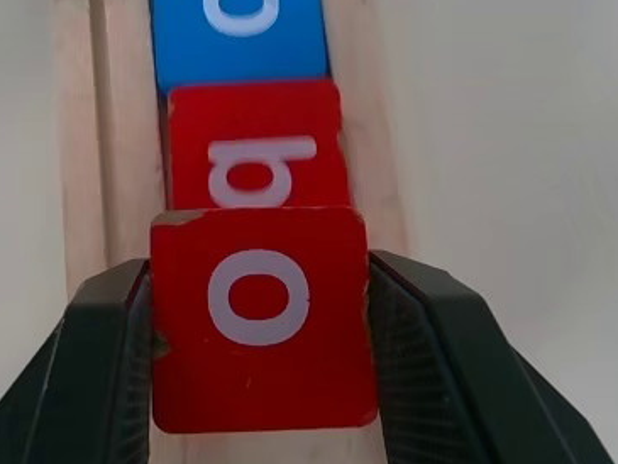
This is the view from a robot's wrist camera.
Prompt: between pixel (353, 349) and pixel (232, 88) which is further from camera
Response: pixel (232, 88)

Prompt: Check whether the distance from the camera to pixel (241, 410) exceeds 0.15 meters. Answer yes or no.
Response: no

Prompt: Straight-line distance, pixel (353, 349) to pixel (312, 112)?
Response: approx. 0.044 meters

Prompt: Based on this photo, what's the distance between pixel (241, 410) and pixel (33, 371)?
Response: approx. 0.035 meters

